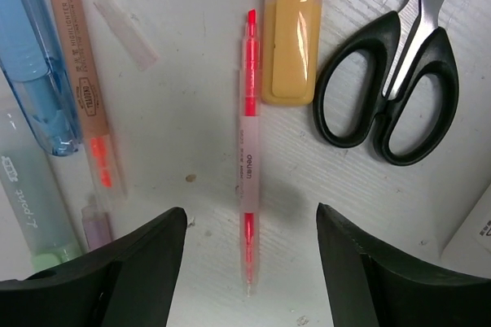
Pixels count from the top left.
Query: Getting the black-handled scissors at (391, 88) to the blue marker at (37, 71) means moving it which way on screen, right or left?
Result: left
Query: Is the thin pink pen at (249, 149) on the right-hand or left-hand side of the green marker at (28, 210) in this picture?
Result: right
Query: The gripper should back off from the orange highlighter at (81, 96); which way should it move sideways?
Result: right
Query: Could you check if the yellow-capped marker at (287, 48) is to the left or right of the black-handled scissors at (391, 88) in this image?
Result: left
